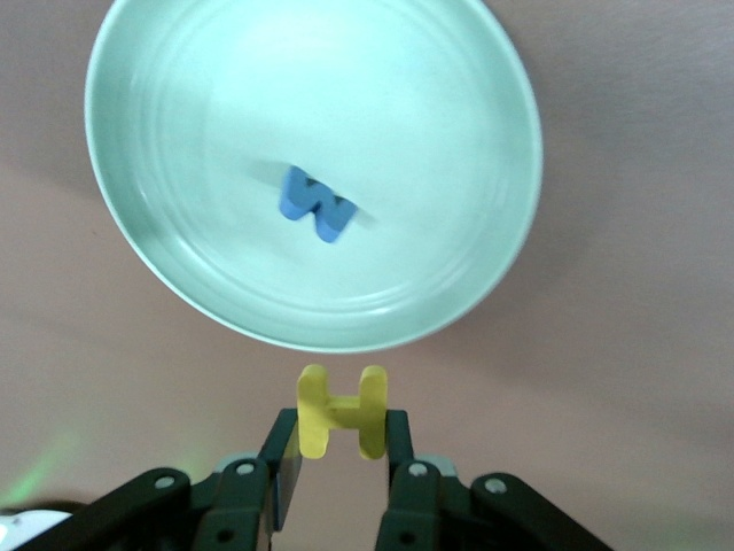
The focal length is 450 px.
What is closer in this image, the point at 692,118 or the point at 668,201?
the point at 692,118

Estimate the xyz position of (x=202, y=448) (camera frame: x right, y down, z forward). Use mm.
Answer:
(-145, 145, 382)

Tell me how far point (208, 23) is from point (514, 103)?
128 mm

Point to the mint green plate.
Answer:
(436, 138)

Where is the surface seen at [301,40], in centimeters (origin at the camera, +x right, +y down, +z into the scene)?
(-2.9, -10.1, 18.5)

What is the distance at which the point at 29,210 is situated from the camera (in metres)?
0.252

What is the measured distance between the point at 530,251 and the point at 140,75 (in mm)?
207

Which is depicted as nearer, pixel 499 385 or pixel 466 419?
pixel 499 385

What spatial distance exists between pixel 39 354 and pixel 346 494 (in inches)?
10.89

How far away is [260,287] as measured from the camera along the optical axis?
262 millimetres

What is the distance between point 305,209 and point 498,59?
0.098 metres

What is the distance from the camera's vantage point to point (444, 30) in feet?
0.565

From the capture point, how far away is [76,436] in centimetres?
38.7

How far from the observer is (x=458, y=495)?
0.114 metres

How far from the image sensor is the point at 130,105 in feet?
0.643

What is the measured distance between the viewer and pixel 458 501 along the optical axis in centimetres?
11.1

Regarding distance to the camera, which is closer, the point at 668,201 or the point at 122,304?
the point at 668,201

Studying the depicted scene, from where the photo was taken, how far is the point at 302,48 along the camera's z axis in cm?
18.7
